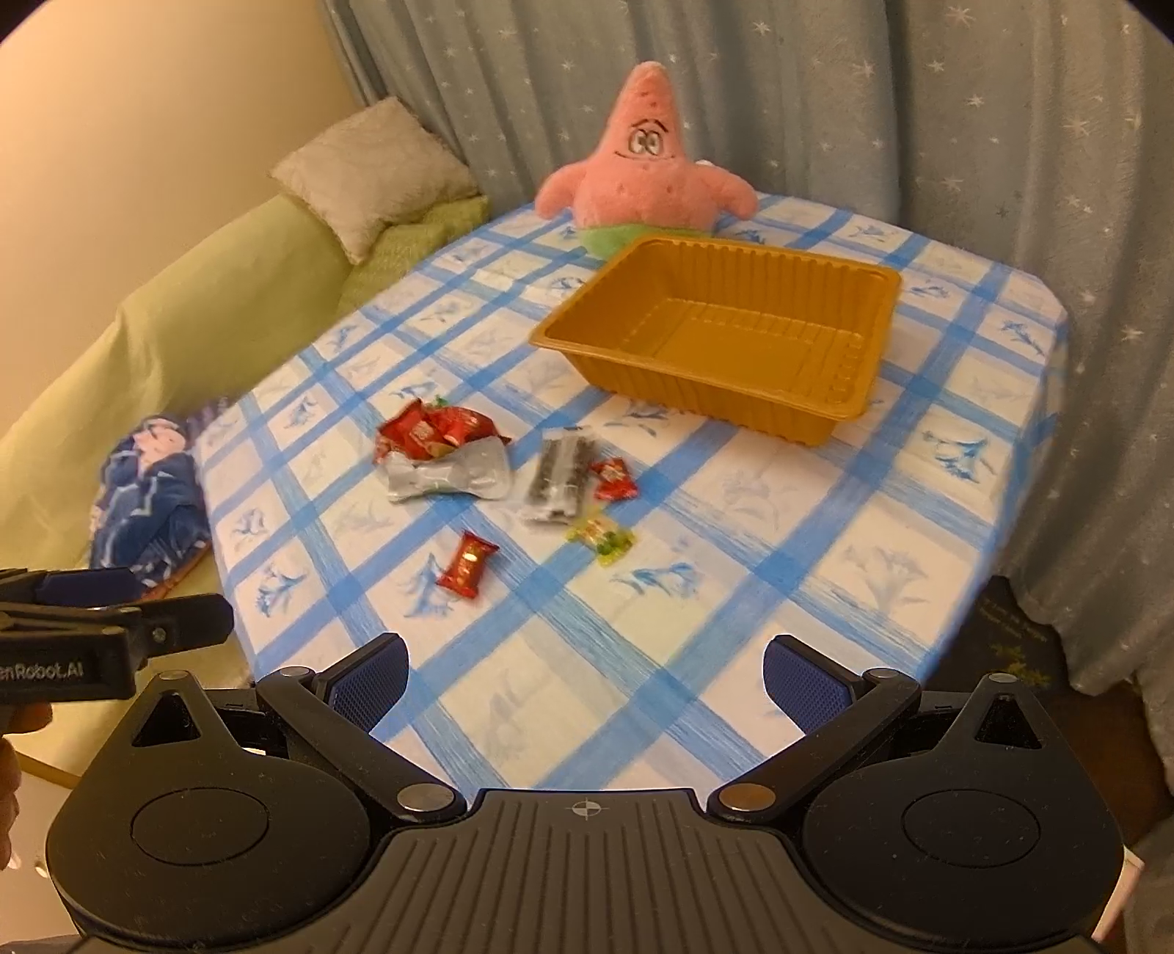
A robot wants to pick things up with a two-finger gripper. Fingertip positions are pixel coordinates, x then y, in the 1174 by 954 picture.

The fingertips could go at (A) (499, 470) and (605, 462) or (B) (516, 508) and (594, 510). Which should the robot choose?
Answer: B

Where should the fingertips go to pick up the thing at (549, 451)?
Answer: [[518, 506], [632, 470]]

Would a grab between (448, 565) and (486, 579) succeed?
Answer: Yes

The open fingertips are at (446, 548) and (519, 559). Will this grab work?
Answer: Yes

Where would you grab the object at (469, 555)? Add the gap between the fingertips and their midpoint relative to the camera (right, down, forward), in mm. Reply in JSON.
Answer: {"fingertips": [[442, 549], [505, 583]], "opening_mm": 66, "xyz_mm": [-82, 41, 390]}

